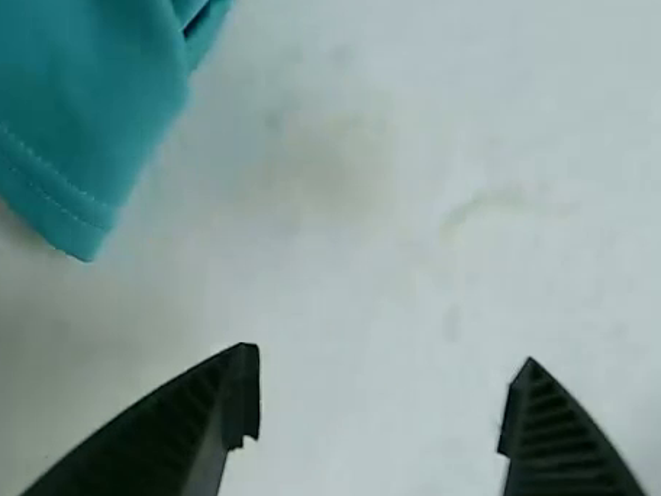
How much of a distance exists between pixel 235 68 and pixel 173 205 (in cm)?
4.4

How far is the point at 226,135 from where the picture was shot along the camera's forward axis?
0.19 m

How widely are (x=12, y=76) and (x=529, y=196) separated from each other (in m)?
0.15

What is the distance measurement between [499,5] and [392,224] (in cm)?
7.7

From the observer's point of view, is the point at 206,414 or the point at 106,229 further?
the point at 106,229

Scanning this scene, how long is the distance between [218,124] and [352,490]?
11.4 centimetres

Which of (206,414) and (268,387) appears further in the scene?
(268,387)

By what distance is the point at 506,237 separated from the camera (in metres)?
0.20

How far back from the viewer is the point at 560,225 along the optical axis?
20.5 centimetres

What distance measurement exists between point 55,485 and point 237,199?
0.11 meters

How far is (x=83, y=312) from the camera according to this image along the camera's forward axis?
180mm

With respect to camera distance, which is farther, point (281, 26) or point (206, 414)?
point (281, 26)

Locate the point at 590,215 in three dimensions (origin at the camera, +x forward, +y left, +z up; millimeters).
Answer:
(207, -80, 10)

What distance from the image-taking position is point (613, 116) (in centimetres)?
21.2

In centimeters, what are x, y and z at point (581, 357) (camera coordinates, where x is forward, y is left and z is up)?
(20.2, -7.6, -3.3)

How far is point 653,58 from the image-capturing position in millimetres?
216

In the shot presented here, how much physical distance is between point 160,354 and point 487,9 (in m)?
0.14

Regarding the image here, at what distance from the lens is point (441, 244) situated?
0.20 meters

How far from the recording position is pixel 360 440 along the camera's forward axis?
18.9cm

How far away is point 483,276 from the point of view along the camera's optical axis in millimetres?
200

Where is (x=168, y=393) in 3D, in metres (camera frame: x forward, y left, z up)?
(0.112, 0.028, -0.025)
